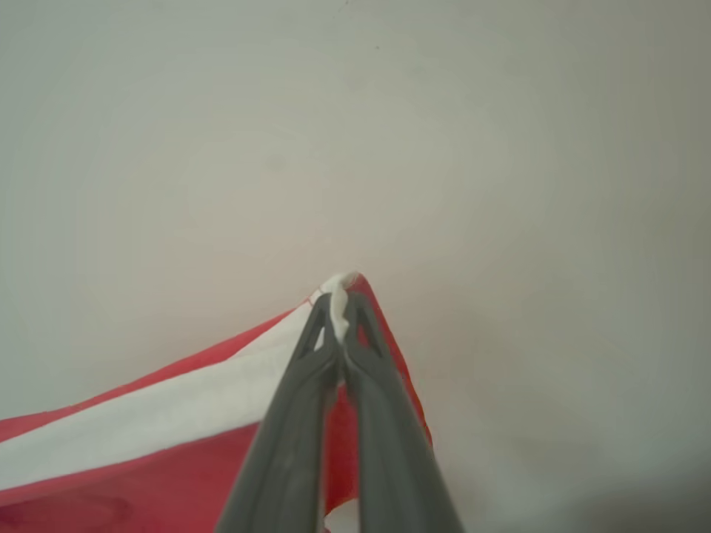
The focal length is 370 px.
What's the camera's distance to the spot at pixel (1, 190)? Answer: about 369 mm
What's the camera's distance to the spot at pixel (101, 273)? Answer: about 379 mm
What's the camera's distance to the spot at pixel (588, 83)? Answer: about 229 mm
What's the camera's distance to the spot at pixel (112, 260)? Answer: about 375 mm
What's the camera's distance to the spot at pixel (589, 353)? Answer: about 283 mm
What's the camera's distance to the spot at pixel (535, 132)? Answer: about 256 mm
